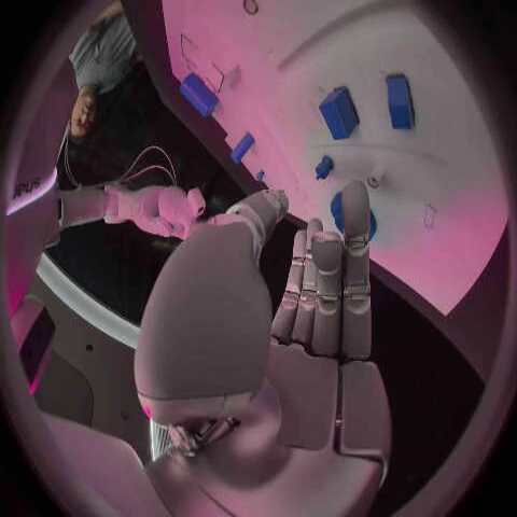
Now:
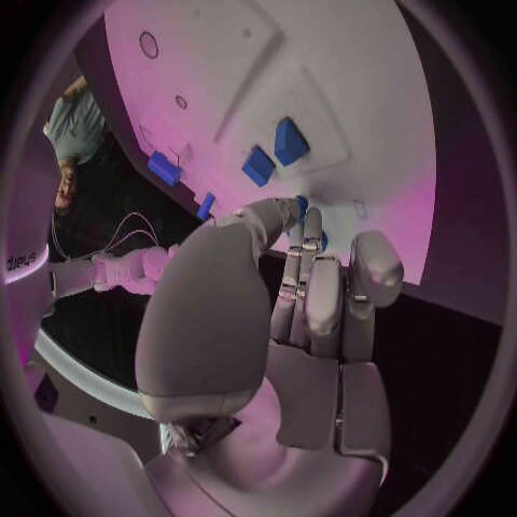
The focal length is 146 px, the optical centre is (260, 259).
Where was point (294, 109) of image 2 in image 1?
[414, 71]
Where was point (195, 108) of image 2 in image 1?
[268, 18]
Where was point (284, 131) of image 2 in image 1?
[400, 88]
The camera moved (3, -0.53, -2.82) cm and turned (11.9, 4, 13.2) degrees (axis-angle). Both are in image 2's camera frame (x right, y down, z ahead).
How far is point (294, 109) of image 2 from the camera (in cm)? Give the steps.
Match in image 1: (414, 71)
Lens distortion: too large to triangulate
Depth ≈ 6.6 cm
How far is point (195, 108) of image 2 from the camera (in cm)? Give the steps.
Match in image 1: (268, 18)
Lens distortion: too large to triangulate
Depth ≈ 9.2 cm
